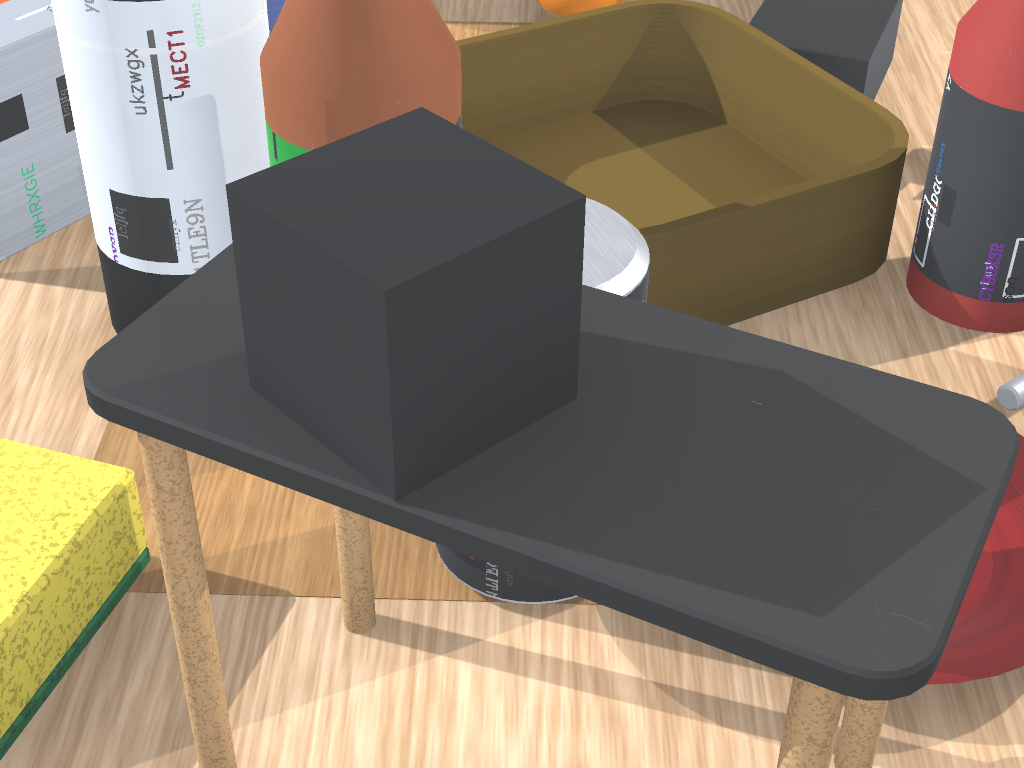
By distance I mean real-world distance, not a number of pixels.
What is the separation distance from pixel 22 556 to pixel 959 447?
0.276 metres

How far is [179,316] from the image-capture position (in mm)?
365

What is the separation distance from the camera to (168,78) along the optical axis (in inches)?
20.69

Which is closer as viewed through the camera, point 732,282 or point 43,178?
point 732,282

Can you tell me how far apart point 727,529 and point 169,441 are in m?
0.126

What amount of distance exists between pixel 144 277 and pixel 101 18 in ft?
0.347

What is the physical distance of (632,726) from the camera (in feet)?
1.489

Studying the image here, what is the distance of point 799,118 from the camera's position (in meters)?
0.702

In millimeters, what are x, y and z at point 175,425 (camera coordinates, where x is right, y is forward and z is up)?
(-75, 333, -9)

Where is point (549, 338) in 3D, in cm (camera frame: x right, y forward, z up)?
(0.8, 32.3, 1.0)

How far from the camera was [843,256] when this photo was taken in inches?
24.92

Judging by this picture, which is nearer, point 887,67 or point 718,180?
point 718,180

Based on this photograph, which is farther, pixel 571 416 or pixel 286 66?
pixel 286 66

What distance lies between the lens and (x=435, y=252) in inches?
11.45

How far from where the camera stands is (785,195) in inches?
23.44

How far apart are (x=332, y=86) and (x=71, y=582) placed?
6.87 inches

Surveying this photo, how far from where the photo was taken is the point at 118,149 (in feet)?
1.787
